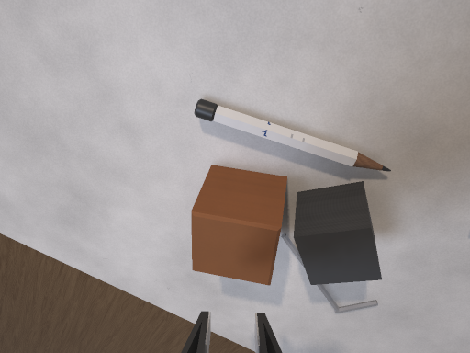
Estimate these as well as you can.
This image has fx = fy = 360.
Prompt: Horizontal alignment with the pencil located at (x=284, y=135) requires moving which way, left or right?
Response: right

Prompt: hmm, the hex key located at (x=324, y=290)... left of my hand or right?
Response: right

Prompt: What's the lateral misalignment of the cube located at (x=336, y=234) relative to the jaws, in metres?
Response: right 0.045 metres

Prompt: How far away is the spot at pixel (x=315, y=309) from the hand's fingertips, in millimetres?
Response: 121 millimetres

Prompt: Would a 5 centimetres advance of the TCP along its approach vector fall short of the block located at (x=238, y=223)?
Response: no

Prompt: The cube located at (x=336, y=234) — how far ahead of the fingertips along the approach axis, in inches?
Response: 0.9 inches

